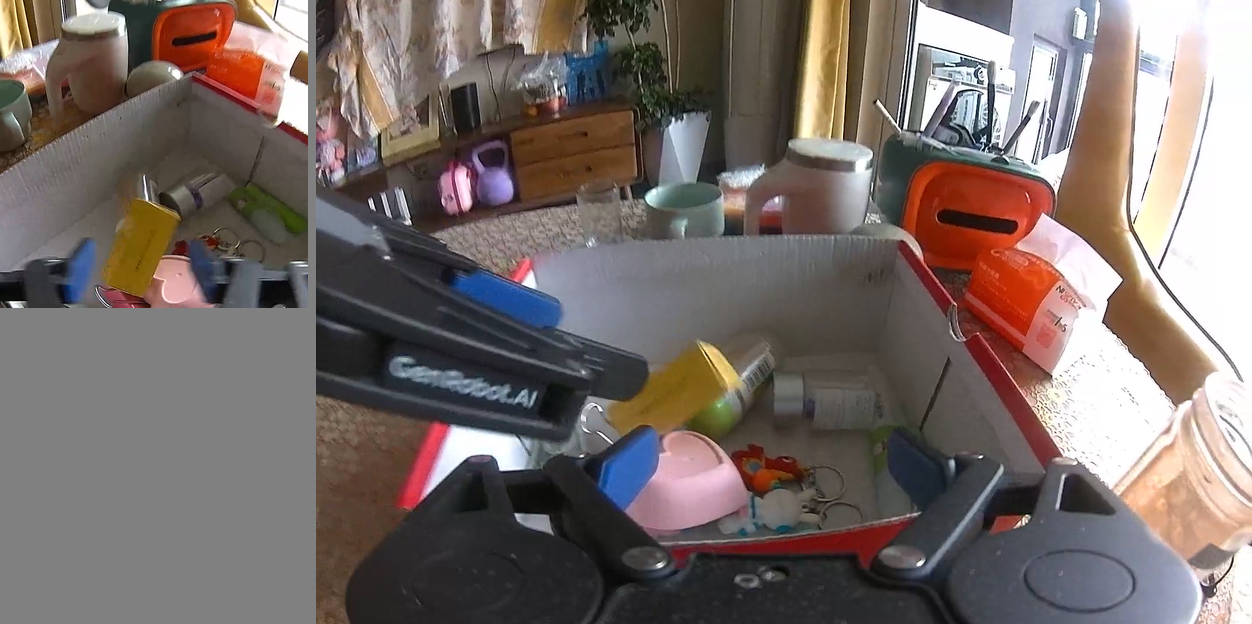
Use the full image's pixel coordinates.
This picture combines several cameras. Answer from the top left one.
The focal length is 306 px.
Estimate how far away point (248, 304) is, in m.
0.070
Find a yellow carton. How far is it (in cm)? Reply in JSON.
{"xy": [141, 252], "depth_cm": 22.0}
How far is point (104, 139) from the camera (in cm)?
27.2
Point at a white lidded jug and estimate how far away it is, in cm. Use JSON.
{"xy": [90, 63], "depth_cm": 36.6}
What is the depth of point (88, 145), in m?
0.262
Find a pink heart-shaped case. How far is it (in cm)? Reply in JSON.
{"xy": [178, 301], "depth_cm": 20.4}
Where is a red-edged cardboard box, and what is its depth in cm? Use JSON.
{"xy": [72, 161], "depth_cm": 25.7}
